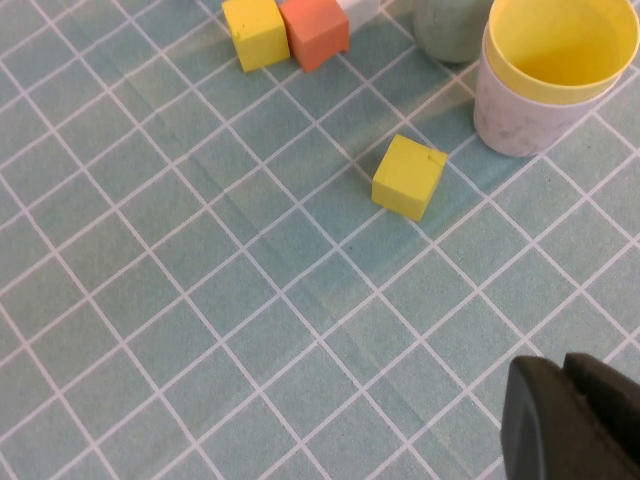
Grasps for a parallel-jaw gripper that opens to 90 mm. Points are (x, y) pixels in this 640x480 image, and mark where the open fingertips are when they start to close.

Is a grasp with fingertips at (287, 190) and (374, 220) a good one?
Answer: No

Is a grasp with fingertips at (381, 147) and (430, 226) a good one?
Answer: Yes

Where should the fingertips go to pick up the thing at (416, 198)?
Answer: [[366, 168], [448, 203]]

